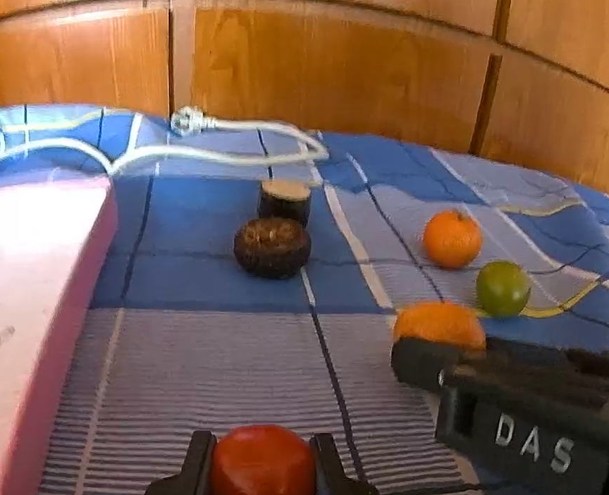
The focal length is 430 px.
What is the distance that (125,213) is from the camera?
269 mm

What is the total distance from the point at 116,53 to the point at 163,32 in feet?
0.185

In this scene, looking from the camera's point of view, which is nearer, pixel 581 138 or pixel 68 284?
pixel 68 284

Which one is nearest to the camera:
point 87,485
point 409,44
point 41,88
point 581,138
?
point 87,485

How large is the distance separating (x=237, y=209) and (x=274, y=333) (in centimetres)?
12.4

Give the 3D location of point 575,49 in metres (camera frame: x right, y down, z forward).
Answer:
(0.404, -0.315, 0.506)

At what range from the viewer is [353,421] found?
0.154m

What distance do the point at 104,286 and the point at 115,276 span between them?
1.0 cm

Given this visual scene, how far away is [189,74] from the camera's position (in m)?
0.453

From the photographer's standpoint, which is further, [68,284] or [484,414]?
[68,284]

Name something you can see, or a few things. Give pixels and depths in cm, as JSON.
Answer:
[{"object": "smooth round red tomato", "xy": [262, 489], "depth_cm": 9.1}, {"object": "pink-rimmed tray", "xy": [67, 326], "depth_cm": 14.8}]

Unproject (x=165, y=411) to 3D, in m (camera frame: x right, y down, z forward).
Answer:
(-0.051, 0.059, 0.145)

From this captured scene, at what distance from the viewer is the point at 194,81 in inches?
17.94

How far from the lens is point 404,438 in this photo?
15.0 cm

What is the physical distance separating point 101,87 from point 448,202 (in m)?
0.383

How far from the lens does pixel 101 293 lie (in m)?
0.201

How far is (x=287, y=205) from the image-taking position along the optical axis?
0.277 meters

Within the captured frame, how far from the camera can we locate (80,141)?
395 millimetres
